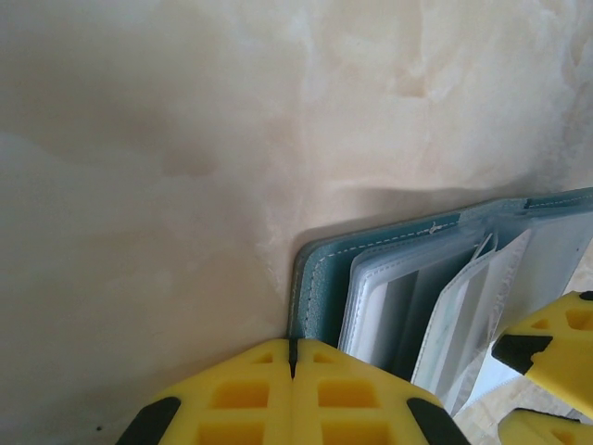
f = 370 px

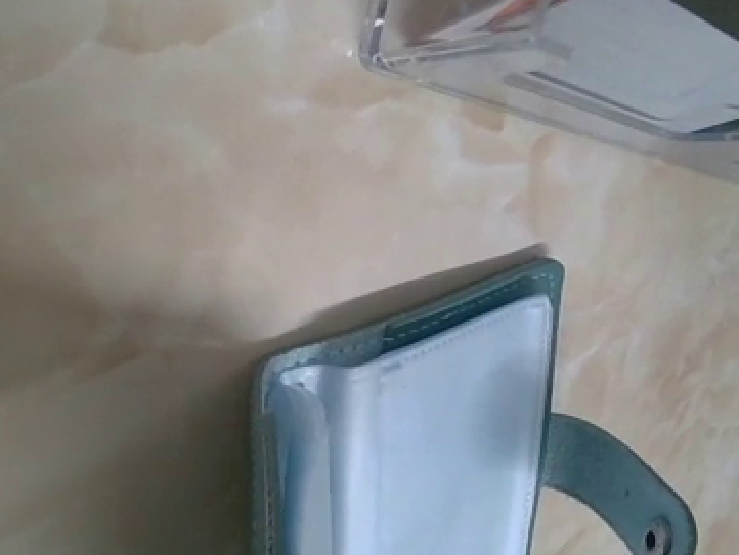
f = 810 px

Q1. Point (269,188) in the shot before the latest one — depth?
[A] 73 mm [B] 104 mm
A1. A

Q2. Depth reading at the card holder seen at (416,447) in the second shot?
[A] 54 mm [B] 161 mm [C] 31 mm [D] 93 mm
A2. B

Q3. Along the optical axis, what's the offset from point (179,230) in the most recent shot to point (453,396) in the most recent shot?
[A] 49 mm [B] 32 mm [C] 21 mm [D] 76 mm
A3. A

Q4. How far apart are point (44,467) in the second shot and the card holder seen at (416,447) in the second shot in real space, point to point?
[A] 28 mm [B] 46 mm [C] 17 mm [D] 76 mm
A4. D

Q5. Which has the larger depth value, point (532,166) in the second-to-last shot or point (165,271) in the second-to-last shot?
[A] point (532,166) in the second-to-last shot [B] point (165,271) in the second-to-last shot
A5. A

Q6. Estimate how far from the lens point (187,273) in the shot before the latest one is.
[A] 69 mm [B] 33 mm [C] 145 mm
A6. A

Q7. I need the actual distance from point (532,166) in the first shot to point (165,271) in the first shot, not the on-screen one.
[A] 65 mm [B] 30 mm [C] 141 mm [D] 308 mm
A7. C

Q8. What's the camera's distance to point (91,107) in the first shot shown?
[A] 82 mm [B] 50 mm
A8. B

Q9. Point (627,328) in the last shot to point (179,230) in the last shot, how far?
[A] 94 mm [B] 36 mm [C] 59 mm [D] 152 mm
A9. D

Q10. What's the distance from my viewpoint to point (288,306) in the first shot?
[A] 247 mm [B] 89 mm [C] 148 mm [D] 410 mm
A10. B

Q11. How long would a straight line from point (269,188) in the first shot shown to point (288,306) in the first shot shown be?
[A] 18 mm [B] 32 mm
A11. B

